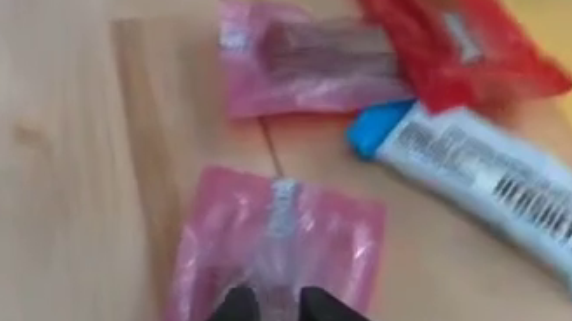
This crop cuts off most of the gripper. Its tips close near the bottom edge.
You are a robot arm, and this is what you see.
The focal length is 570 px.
Compared with the fingertips, the red packet at (476,65) sits off to the side by 7 cm right.
The pink shiny candy packet at (311,67) appears at a camera distance of 19 cm.
Getting the TCP in line with the pink shiny candy packet at (311,67) takes 1 cm right and 4 cm up.
In the wrist view, the vertical jog that puts the tool tip in line with the red packet at (476,65) is 4 cm up.
